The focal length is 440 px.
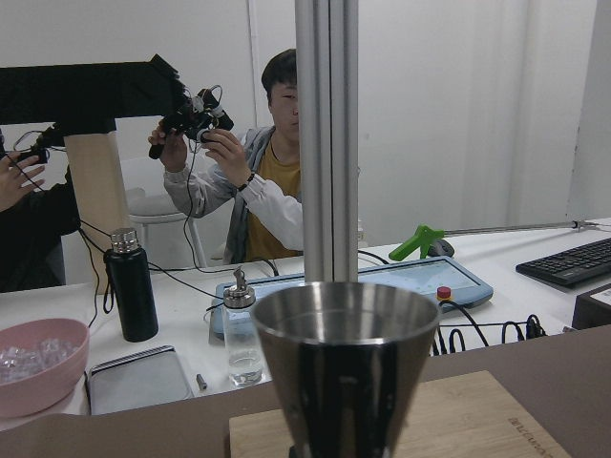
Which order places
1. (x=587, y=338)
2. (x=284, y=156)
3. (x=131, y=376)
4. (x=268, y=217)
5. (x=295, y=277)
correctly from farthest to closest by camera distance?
(x=284, y=156) → (x=268, y=217) → (x=295, y=277) → (x=131, y=376) → (x=587, y=338)

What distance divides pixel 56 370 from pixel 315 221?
47.3 centimetres

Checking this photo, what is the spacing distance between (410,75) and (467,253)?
5.143 feet

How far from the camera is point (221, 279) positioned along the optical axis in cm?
116.9

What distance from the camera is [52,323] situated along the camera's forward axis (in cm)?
80.1

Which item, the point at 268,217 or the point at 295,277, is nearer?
the point at 295,277

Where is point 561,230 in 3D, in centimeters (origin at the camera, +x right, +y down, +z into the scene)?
(80.8, -0.4, 140.1)

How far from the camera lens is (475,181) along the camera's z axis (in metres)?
2.700

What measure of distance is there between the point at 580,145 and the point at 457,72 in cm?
82.3

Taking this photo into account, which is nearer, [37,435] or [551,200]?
[37,435]

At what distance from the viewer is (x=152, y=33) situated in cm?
214.9

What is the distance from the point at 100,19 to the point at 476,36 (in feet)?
6.510

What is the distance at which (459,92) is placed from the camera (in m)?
2.596

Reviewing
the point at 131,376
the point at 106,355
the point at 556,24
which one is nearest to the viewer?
the point at 131,376

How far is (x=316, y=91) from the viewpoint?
0.465 metres

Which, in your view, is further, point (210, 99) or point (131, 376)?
point (210, 99)

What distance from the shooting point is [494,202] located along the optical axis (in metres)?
2.584

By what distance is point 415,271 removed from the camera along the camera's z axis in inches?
42.85

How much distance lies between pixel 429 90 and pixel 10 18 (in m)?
2.128

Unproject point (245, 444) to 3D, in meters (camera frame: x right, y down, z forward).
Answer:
(-0.064, 0.227, 0.473)

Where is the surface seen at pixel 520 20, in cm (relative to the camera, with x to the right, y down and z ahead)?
(108.9, -107.2, 224.4)

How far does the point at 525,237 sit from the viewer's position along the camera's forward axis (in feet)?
4.445

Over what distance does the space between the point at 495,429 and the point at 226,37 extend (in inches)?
86.63
